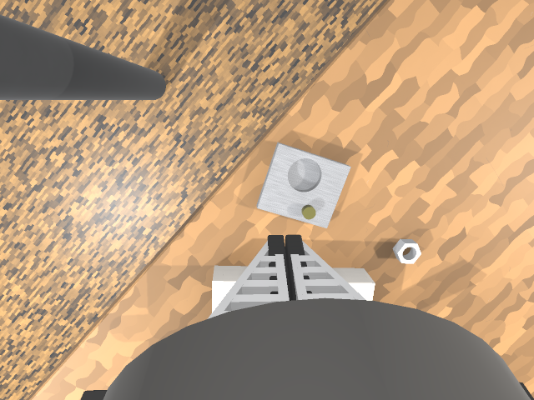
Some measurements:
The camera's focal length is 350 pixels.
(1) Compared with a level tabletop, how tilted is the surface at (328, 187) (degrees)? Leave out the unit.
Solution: 0
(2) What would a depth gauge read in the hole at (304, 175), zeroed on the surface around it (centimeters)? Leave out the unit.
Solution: 1
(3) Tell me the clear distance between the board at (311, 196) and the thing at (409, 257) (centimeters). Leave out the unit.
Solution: 9
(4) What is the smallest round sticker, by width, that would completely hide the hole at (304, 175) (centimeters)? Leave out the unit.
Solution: 4
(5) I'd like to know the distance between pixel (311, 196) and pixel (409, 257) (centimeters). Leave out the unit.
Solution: 15
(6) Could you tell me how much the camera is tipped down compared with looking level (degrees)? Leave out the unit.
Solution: 73
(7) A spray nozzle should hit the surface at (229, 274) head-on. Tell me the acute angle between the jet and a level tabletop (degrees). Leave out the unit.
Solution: 0
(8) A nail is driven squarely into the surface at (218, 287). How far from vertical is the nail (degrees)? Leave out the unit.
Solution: 0
